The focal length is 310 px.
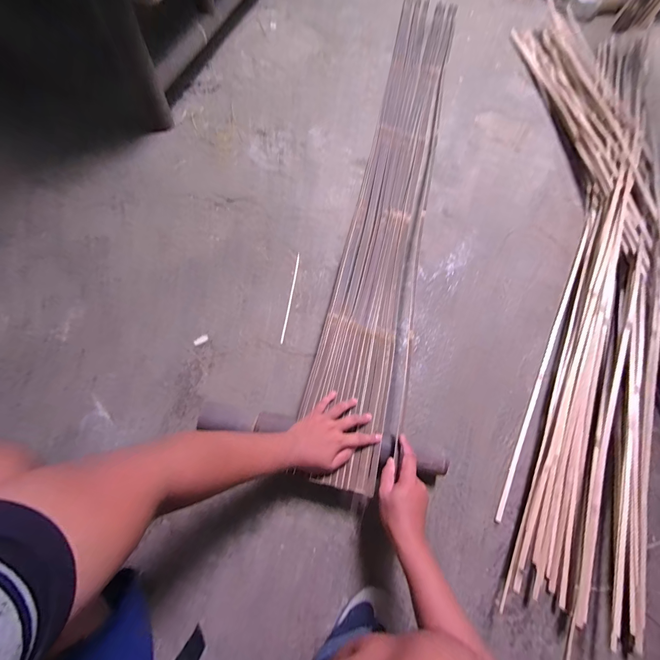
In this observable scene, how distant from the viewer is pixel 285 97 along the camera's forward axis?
1116 millimetres

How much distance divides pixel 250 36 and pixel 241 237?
97.7 cm

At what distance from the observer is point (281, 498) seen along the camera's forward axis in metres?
0.61

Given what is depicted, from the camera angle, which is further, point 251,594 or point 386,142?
point 386,142

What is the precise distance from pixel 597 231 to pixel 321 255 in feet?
2.45

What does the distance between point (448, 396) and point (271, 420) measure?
1.334 ft

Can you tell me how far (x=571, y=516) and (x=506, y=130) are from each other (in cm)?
118.5

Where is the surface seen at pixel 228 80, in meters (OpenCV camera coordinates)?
(-0.369, -0.906, 1.136)

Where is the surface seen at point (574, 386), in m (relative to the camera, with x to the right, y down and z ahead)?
(0.534, 0.123, 0.684)

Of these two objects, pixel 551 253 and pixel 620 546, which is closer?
pixel 620 546

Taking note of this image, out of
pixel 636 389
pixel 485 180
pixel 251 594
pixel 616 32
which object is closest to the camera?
pixel 251 594

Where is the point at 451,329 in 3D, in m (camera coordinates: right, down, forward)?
(0.308, -0.001, 0.794)

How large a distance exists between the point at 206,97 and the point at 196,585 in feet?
4.52

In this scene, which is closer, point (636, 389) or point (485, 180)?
point (636, 389)

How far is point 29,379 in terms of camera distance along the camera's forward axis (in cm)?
66.2

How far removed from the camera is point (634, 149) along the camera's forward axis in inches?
34.65

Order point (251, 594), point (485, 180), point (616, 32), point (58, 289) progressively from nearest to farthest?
point (251, 594) < point (58, 289) < point (485, 180) < point (616, 32)

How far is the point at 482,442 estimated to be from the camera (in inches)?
27.08

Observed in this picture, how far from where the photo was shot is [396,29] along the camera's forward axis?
1.30 metres

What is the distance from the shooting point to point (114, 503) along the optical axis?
0.25 metres

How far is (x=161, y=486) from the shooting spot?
0.967 ft

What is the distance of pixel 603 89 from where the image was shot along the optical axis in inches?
45.44

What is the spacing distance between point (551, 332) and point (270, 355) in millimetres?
698
